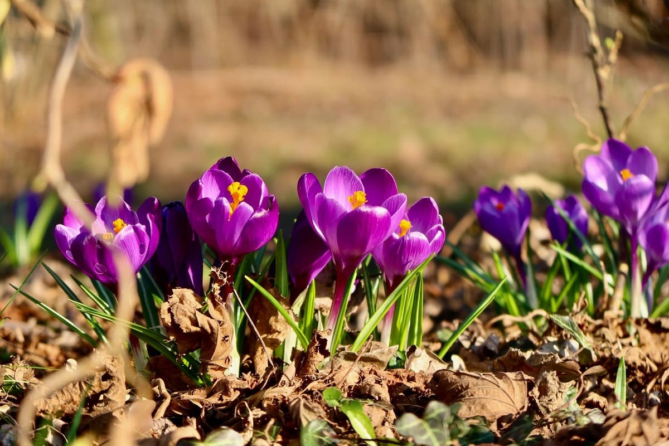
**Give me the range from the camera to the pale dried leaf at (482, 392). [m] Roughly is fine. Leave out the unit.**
0.46

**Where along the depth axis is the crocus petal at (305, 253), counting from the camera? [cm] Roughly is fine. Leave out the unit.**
49

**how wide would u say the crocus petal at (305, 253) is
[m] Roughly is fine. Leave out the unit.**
0.02

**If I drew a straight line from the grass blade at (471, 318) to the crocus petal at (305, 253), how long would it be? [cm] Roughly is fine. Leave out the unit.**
9

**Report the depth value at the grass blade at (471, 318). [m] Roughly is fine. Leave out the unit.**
0.51

